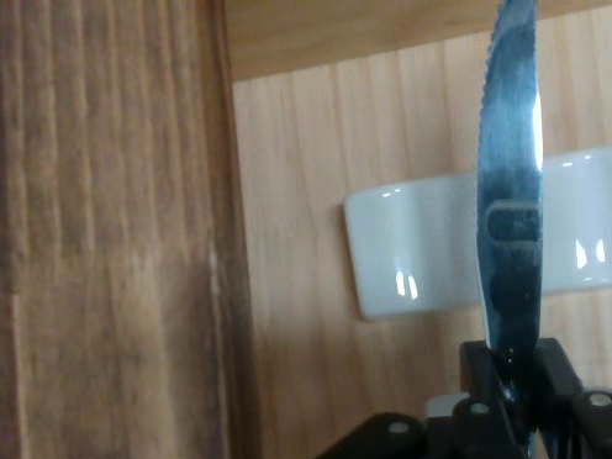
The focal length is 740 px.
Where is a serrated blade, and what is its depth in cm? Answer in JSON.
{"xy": [512, 185], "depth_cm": 17.1}
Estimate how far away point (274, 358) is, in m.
0.27
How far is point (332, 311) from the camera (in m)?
0.26
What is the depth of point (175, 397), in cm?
15.7
